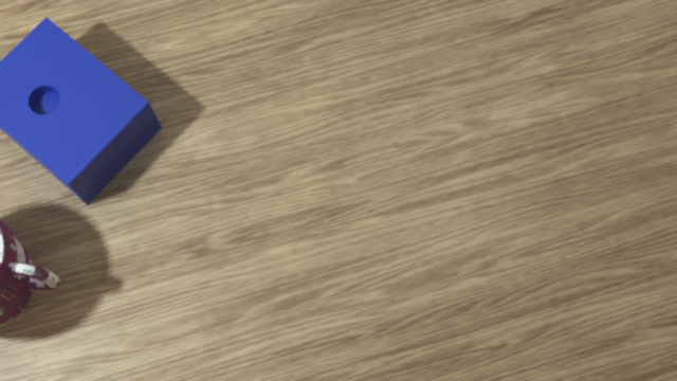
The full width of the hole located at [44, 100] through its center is 2.6cm.
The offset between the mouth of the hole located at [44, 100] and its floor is 1.4cm.
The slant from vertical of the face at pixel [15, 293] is 4°.
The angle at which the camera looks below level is 73°.
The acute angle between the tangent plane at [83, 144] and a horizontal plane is 0°.
